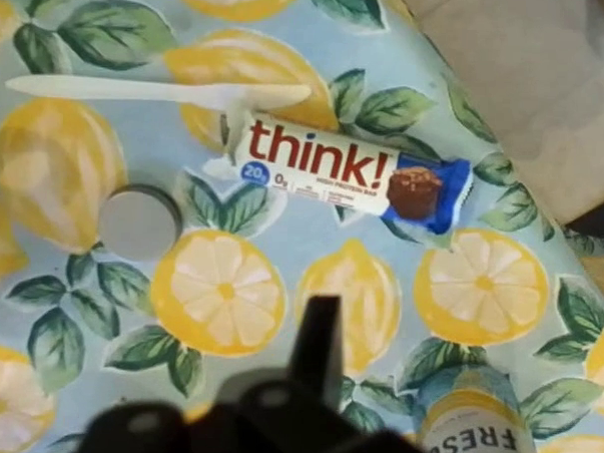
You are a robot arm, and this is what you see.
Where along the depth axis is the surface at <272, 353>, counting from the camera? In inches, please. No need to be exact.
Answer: 18 inches
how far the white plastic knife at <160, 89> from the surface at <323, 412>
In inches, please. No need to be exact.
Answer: 12 inches
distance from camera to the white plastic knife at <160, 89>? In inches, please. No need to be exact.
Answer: 16 inches
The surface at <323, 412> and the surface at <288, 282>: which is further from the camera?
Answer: the surface at <288, 282>
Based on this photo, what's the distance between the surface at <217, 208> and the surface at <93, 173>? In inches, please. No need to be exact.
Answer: 3 inches
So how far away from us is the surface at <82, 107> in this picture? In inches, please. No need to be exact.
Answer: 16 inches
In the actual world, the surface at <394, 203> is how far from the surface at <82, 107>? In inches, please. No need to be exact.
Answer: 7 inches
